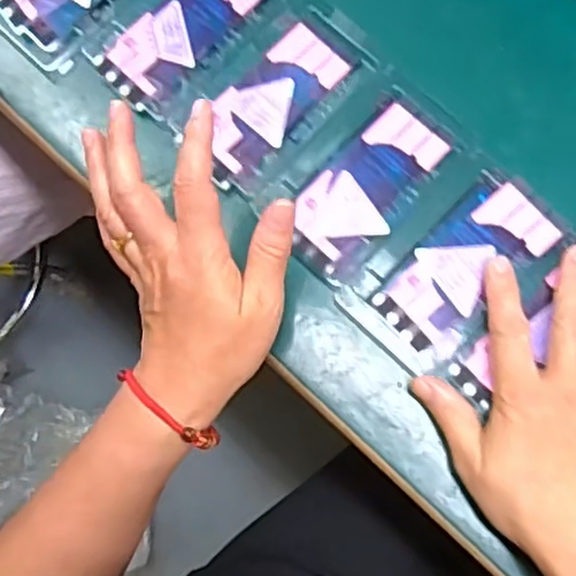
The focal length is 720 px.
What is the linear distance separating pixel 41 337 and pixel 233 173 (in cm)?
84.1

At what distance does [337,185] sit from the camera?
435mm

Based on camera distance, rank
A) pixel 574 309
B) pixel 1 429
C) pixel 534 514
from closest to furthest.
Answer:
pixel 534 514, pixel 574 309, pixel 1 429

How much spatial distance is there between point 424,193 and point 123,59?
0.21m

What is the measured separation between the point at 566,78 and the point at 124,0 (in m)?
0.28

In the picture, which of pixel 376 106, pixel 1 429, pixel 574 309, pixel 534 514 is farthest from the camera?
pixel 1 429

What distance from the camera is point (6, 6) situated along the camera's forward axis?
1.580 ft

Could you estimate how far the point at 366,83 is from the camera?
0.45 metres

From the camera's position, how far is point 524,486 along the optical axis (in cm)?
35.5

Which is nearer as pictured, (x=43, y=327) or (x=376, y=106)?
(x=376, y=106)

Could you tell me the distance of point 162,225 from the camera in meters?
0.38

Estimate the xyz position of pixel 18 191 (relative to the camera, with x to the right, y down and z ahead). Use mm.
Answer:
(-249, -88, 698)

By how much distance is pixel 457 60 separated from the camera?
460 millimetres

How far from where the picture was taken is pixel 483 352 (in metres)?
0.40

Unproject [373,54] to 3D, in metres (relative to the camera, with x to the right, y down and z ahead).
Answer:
(0.054, -0.144, 0.459)

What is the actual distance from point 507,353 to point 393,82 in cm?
18.2

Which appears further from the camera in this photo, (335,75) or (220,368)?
(335,75)

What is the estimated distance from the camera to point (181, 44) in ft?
1.53

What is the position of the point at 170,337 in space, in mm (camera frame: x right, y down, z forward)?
(-61, 27, 383)

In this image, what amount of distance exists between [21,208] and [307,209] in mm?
393

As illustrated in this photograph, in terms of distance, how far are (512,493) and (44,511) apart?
9.68 inches

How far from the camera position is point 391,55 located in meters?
0.46
